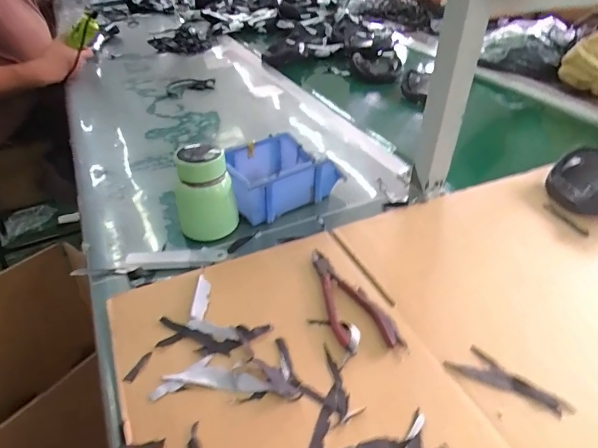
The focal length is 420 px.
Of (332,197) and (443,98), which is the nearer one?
(443,98)

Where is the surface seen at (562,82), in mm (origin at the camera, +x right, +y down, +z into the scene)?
(684, -368, 1081)

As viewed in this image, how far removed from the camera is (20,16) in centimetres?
112.6

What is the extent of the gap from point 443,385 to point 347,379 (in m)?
0.092

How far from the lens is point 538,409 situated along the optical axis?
1.268 ft

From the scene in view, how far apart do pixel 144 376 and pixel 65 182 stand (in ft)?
5.050

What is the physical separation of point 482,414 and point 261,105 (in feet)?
2.723

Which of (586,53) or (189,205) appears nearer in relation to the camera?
(189,205)

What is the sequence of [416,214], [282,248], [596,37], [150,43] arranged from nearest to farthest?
[282,248] < [416,214] < [596,37] < [150,43]

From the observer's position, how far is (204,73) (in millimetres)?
1145

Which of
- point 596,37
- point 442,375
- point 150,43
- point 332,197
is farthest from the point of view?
point 150,43

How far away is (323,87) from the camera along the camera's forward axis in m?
1.234

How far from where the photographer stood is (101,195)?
2.271ft

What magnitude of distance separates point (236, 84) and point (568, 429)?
916mm

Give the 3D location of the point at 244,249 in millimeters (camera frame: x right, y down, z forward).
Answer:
(-74, 35, 570)

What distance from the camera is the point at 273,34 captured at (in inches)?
58.41

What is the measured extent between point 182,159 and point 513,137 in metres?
1.783

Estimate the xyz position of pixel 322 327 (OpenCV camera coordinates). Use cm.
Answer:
(2.5, 11.2, 45.3)

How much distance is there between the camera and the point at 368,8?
5.781 ft

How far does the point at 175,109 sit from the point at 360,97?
546 mm

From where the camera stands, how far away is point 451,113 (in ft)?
1.962

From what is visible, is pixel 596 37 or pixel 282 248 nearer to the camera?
pixel 282 248

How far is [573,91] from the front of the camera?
1080 mm
